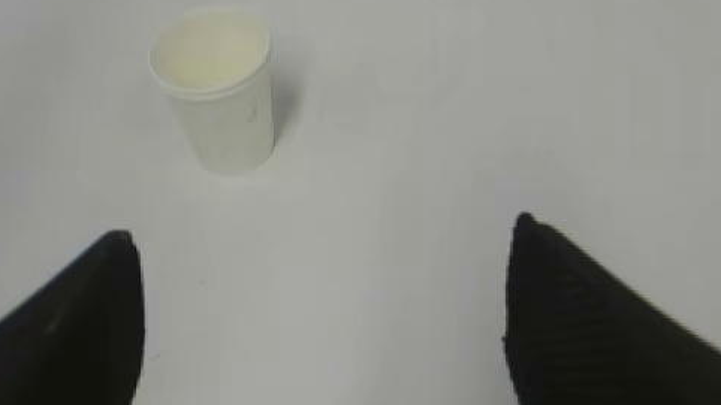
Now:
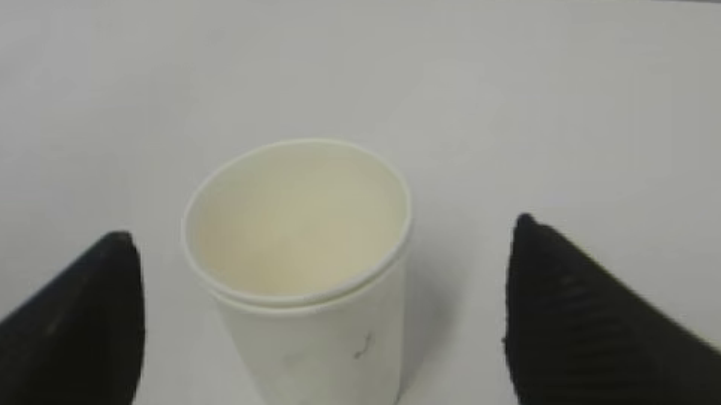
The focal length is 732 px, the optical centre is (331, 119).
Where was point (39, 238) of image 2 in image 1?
[21, 96]
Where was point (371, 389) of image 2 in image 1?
[257, 140]
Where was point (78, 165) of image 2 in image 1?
[30, 45]
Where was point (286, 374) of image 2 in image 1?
[211, 135]
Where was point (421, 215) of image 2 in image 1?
[275, 51]
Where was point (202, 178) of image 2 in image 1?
[125, 44]
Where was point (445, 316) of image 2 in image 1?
[294, 105]
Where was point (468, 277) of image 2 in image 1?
[306, 83]
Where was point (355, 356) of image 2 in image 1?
[246, 121]
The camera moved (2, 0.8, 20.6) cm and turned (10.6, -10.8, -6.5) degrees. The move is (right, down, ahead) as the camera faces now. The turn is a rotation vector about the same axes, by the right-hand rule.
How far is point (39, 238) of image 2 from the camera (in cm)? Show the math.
Same point in image 1: (21, 96)
Lens distortion: small
With the camera's turn undone = (21, 96) rotated by (-10.6, 10.8, 6.5) degrees = (169, 204)
Shift in x = 169 − 39 = 130 px
Pixels from centre = 169 − 331 = -162 px
Depth = (focal length × move right − pixels from centre × move ahead) ÷ shift = (732 × 2 − (-162) × 20.6) ÷ 130 = (1464 − (-3337.2)) ÷ 130 = 4801.2 ÷ 130 = 36.9 cm
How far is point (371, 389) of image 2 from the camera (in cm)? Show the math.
Same point in image 1: (257, 140)
Lens distortion: small
With the camera's turn undone = (257, 140) rotated by (-10.6, 10.8, 6.5) degrees = (386, 277)
Shift in y = 277 − 389 = -112 px
Pixels from centre = 277 − 119 = 158 px
Depth = (focal length × move down − pixels from centre × move ahead) ÷ shift = (732 × 0.8 − 158 × 20.6) ÷ (-112) = (585.6 − 3254.8) ÷ (-112) = -2669.2 ÷ (-112) = 23.8 cm
